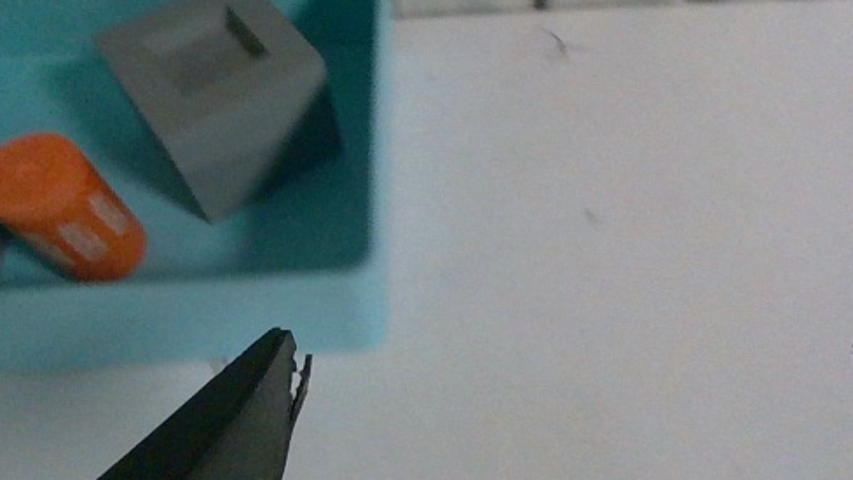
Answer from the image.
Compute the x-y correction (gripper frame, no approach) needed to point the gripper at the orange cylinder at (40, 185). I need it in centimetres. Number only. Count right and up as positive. [-21.8, -9.3]
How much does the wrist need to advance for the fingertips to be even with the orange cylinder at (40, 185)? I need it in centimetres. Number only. 19.8
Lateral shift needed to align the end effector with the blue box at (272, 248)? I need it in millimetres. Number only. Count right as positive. -132
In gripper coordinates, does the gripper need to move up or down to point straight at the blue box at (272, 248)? down
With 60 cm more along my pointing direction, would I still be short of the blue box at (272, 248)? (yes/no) No
